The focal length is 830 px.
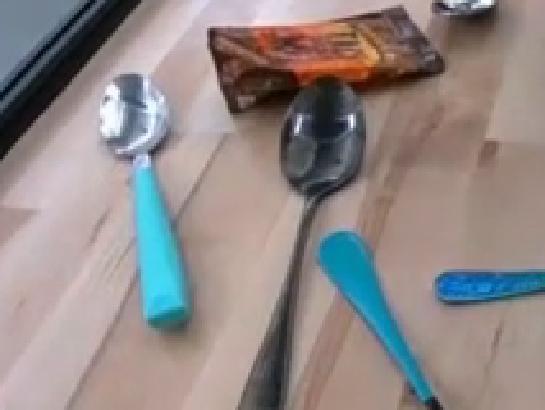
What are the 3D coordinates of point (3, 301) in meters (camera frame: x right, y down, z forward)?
(-0.122, 0.046, 0.422)

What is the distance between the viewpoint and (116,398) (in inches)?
14.00

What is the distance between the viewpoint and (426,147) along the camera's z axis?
42.4cm

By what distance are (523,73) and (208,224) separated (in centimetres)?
18.8

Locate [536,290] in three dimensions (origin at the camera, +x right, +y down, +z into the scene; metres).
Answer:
(0.109, 0.035, 0.331)

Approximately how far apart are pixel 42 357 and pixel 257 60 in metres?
0.19

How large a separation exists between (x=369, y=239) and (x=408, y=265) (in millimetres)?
27

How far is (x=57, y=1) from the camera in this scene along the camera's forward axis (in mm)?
2916

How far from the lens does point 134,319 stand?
1.274 ft

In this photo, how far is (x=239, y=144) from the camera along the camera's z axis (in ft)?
1.54

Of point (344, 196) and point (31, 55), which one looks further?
point (31, 55)

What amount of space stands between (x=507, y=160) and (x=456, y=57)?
0.10 meters

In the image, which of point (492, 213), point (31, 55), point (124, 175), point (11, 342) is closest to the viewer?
point (492, 213)

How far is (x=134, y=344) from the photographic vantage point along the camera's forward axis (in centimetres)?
37.7

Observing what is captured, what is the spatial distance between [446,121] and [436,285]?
11.9 centimetres

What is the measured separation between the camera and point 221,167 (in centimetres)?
45.6

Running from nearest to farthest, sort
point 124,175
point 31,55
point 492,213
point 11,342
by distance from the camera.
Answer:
point 492,213 → point 11,342 → point 124,175 → point 31,55

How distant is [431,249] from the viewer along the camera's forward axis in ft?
1.21

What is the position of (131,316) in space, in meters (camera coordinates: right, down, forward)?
(-0.060, 0.051, 0.390)

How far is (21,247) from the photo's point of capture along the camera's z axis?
449 millimetres

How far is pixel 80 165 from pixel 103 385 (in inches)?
6.39

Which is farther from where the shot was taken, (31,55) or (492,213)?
(31,55)
